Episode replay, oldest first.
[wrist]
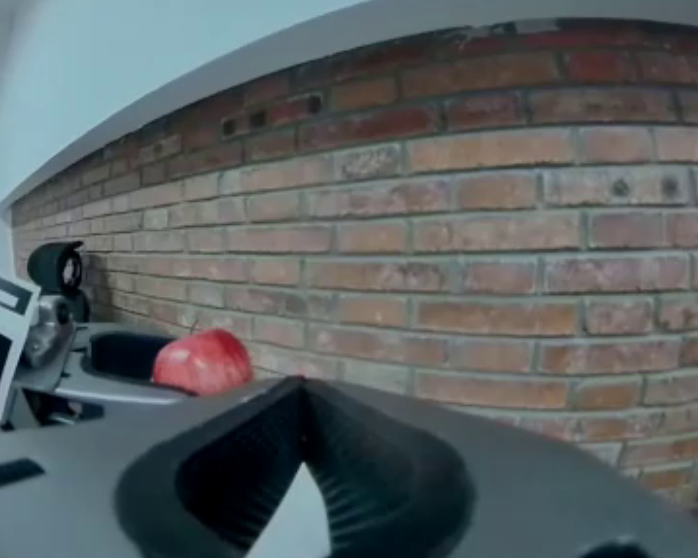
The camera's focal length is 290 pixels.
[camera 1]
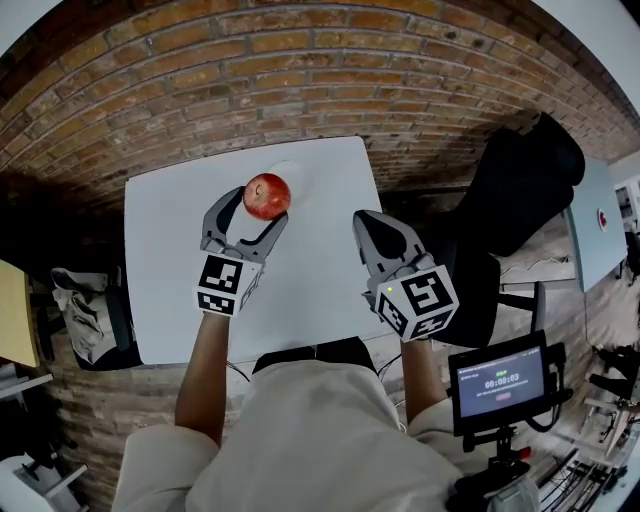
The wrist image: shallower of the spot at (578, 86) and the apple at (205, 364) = the apple at (205, 364)
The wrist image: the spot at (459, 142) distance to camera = 36.6 cm
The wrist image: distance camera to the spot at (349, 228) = 44.4 cm
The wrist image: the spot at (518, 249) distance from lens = 36.6 cm
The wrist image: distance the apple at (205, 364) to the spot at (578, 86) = 52.4 cm
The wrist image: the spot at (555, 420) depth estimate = 37.8 cm
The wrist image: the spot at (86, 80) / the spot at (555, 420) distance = 115.8 cm
